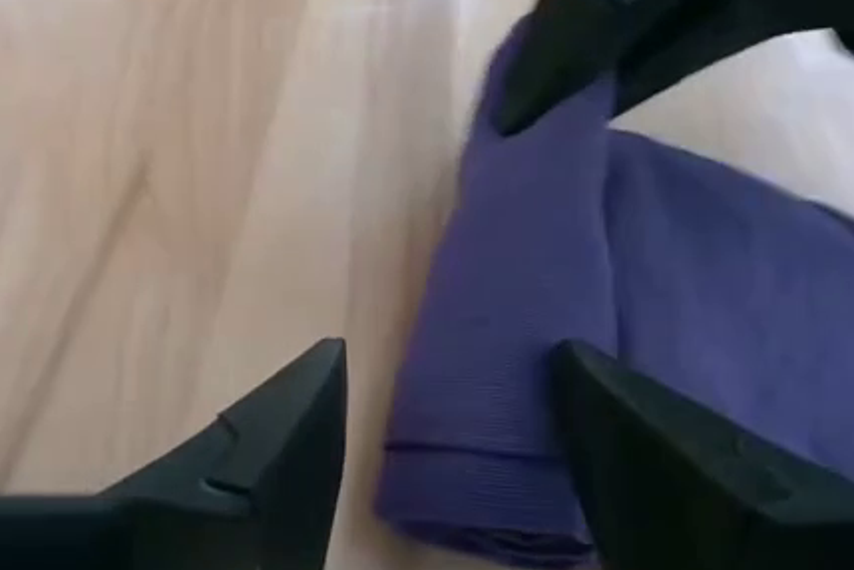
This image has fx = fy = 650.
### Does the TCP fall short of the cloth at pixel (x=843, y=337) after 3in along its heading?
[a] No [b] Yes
[a]

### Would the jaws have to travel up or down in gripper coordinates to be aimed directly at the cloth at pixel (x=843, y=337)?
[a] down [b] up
[a]

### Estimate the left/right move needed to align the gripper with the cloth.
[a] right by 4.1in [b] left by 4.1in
[a]

